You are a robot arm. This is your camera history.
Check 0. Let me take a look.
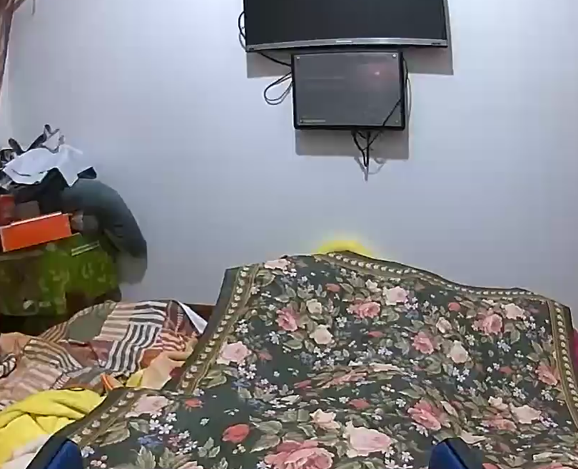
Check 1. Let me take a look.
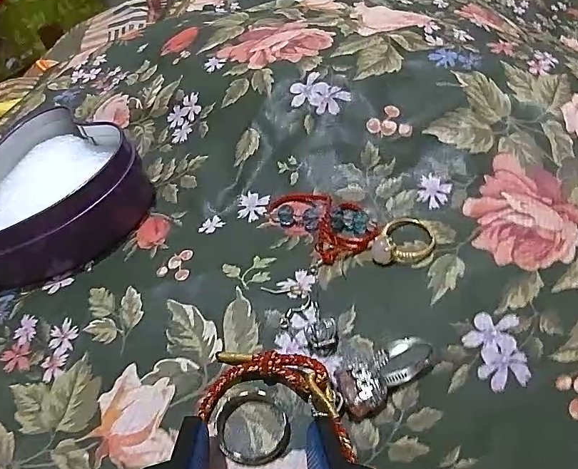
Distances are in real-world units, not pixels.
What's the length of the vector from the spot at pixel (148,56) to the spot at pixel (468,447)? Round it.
Roughly 1 ft.
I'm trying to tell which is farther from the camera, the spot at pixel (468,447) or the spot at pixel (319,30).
The spot at pixel (319,30).
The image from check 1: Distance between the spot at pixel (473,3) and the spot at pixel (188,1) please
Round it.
Roughly 1 ft.
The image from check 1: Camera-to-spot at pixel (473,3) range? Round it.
Roughly 1 ft.
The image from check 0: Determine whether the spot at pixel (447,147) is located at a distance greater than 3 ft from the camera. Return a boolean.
True
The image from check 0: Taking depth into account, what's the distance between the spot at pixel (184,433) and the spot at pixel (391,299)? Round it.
Roughly 2 ft.
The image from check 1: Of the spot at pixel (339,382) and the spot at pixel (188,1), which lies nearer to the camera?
The spot at pixel (339,382).
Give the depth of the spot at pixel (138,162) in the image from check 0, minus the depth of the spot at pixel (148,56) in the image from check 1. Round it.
5 ft.
